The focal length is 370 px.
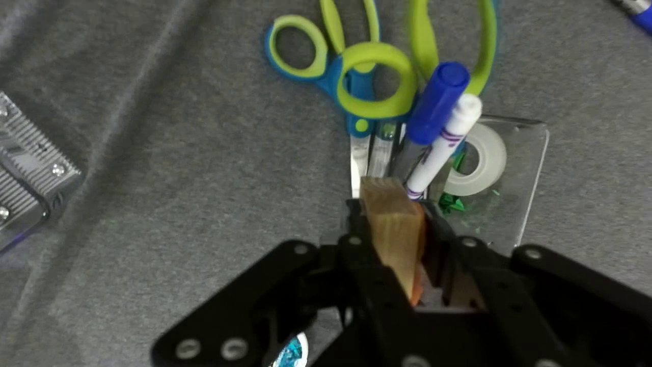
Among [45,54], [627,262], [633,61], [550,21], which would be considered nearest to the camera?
[45,54]

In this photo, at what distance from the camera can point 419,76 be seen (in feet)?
0.605

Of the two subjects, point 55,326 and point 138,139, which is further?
point 55,326

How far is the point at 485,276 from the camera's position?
0.101 m

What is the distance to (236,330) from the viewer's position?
8.6cm

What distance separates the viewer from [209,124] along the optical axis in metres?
0.279

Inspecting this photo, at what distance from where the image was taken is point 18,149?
258 millimetres

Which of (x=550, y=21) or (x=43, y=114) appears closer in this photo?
(x=43, y=114)

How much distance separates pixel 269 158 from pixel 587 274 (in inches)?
8.84

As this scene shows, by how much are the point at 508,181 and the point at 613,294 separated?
20.7cm

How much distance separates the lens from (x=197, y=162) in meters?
0.285

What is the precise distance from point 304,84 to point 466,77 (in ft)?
0.479

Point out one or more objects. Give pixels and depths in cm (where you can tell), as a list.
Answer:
- brown wooden block (389,232): 15.1 cm
- clear bin (535,168)

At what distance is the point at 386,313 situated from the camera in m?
0.085

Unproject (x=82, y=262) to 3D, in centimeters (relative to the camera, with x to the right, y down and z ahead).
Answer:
(-18.8, 6.0, 28.9)

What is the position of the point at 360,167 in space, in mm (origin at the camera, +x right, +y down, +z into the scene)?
(28, -14, 295)

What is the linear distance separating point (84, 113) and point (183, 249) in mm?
121

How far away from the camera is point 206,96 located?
0.897 feet
